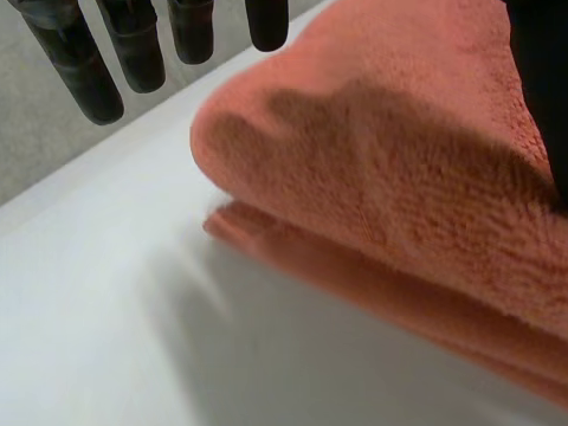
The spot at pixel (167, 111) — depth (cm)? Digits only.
57
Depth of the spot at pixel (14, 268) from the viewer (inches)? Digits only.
14
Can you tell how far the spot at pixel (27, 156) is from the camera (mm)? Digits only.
575
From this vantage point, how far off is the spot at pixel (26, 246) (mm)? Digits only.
388
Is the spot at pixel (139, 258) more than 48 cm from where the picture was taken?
Nope.
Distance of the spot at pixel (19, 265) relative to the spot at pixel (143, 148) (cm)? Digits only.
17
